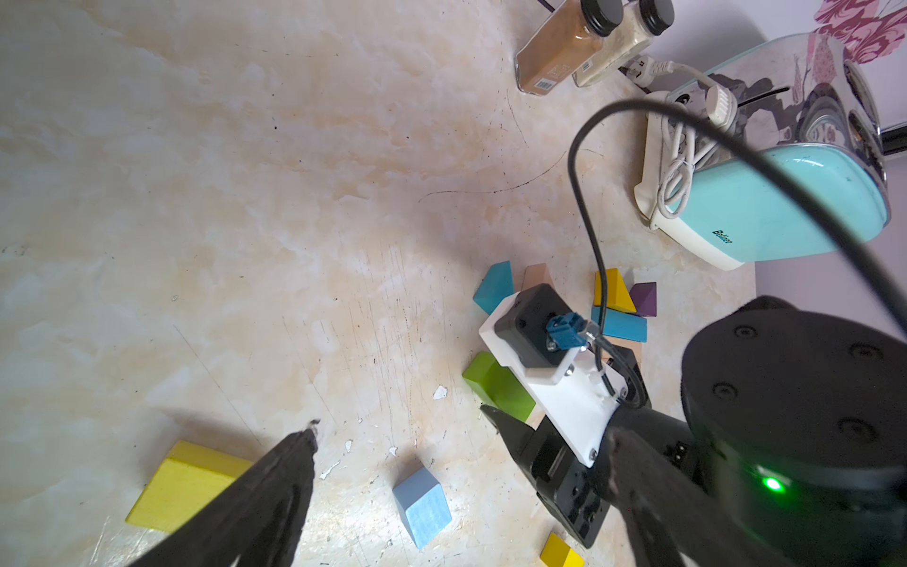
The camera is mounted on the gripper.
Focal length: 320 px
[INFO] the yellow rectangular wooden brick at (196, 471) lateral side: left
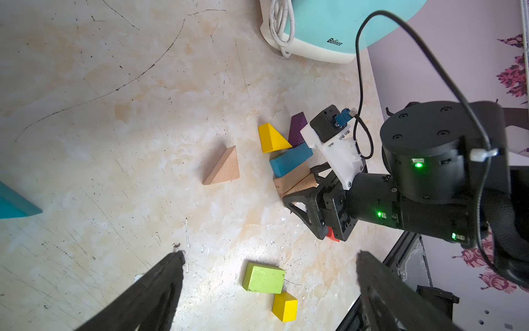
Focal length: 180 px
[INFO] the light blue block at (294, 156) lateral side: right
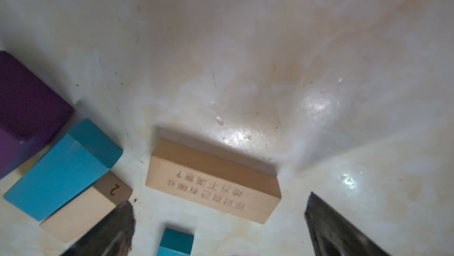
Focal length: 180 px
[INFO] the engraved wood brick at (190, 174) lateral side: left
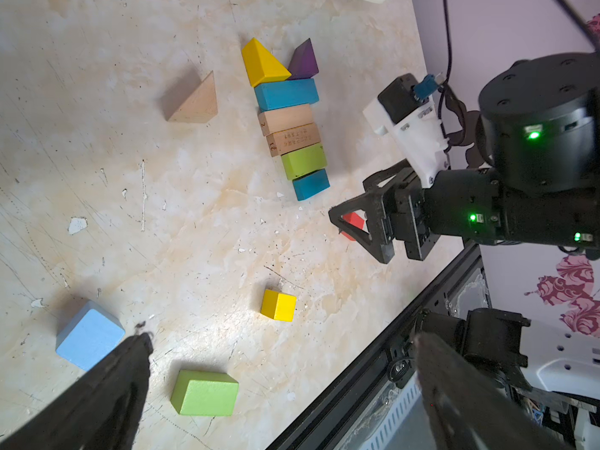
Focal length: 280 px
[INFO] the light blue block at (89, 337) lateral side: left
